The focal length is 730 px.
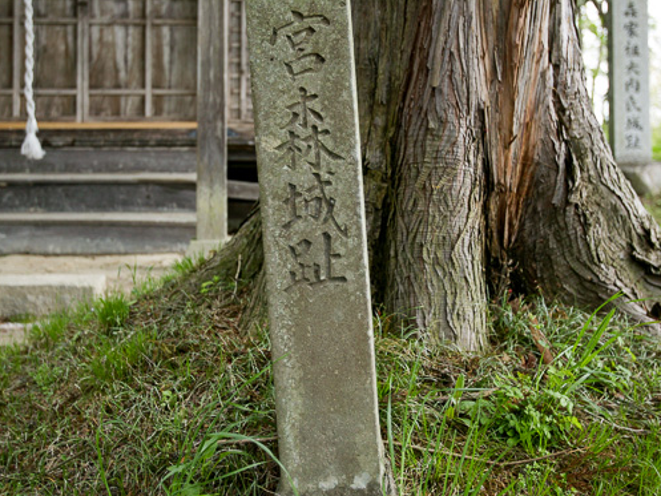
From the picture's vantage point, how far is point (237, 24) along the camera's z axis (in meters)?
7.47

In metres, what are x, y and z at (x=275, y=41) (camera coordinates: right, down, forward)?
(-0.15, -0.56, 1.97)

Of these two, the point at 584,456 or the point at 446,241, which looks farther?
the point at 446,241

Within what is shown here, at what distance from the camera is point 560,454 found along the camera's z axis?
2307 mm

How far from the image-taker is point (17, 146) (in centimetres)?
674

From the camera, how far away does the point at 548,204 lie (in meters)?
3.07

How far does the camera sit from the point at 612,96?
8.43 meters

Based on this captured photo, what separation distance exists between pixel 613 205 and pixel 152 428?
2.11 metres

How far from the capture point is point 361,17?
9.35ft

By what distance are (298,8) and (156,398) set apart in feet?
4.68

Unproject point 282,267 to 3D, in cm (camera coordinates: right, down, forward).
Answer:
(-13, 5, 200)

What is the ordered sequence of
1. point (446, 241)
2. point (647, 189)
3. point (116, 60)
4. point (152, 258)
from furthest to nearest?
1. point (647, 189)
2. point (116, 60)
3. point (152, 258)
4. point (446, 241)

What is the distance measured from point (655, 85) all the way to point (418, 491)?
96.3 feet

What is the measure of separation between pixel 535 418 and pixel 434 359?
386mm

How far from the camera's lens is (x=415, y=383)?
2.42 metres

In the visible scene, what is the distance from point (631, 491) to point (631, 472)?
6 cm

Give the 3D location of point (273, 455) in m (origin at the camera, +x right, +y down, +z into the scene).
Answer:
(-0.16, 0.58, 2.06)

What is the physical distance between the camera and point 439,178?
275cm

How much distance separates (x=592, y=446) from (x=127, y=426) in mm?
1510

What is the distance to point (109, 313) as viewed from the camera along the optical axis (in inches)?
127

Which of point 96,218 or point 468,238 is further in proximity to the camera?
point 96,218

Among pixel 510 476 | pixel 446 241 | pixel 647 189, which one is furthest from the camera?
pixel 647 189
